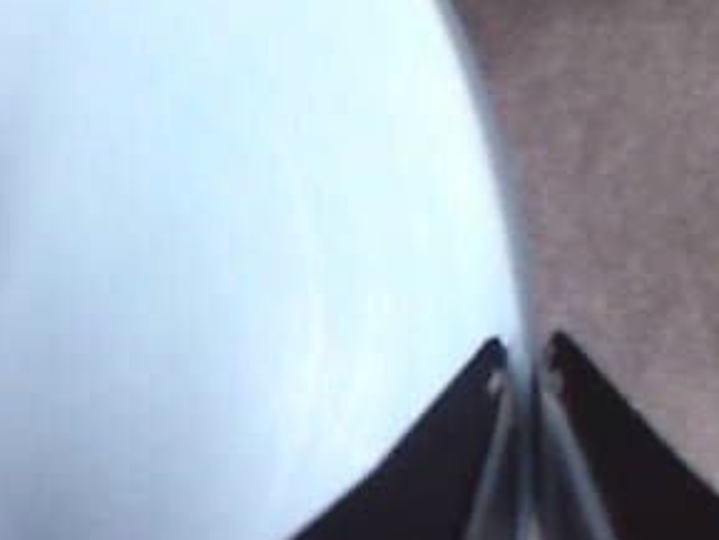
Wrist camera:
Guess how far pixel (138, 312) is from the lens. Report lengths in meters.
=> 0.187m
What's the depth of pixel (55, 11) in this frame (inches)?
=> 7.2in
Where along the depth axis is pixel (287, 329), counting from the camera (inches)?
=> 6.8in
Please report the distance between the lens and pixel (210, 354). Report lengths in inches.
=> 7.1in
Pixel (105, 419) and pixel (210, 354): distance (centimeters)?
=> 2.4cm
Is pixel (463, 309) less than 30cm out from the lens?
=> yes
